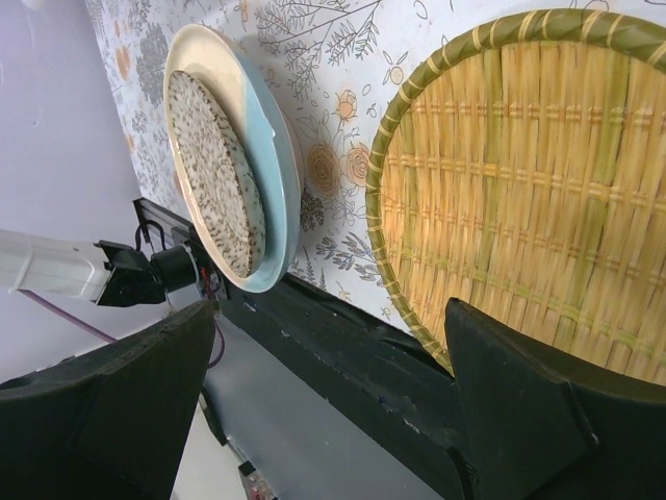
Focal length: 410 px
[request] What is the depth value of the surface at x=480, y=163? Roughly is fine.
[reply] 19 centimetres
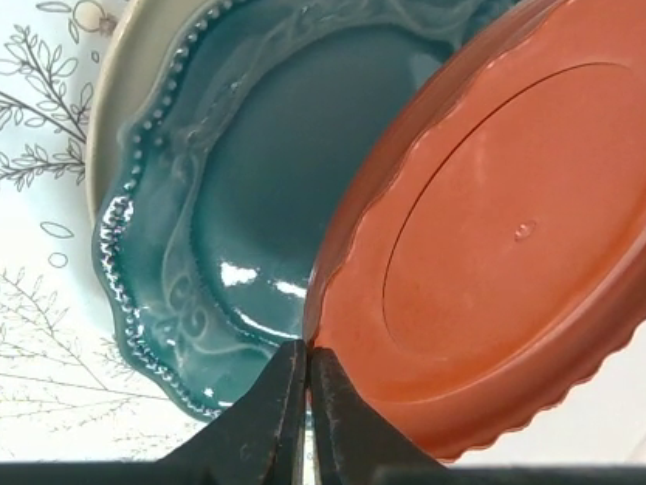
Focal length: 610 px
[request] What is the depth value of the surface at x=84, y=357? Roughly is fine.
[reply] 23 centimetres
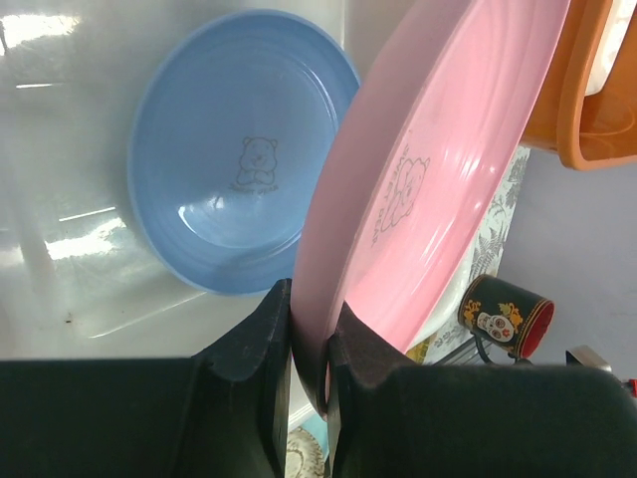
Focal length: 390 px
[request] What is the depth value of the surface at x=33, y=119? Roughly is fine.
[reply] 20 centimetres
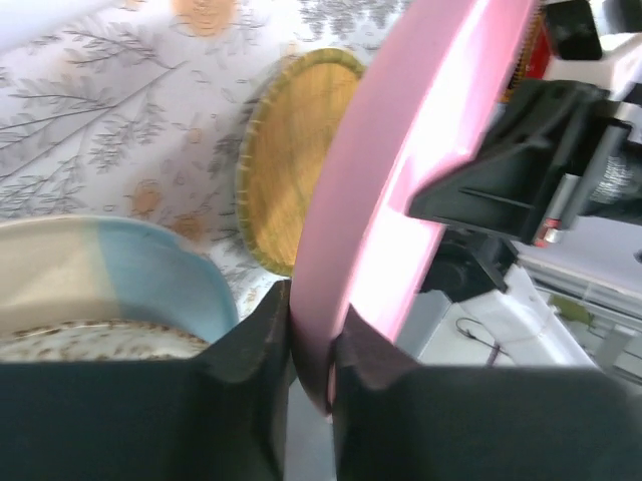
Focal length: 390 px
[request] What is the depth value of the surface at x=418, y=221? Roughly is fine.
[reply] 26 centimetres
